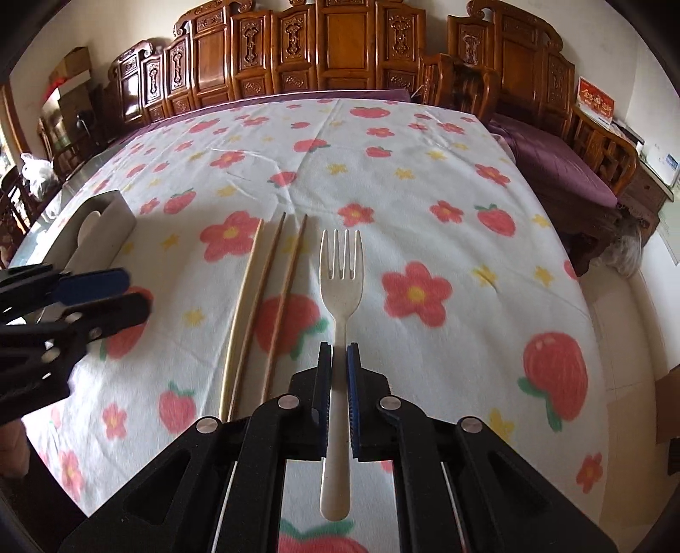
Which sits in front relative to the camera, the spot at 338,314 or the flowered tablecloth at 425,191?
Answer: spot at 338,314
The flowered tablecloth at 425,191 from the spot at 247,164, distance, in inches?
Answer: 9.3
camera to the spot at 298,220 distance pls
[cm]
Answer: 24.2
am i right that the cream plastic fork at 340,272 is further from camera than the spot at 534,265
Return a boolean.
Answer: false
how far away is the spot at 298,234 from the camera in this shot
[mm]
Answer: 230
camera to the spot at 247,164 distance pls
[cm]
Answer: 31.8
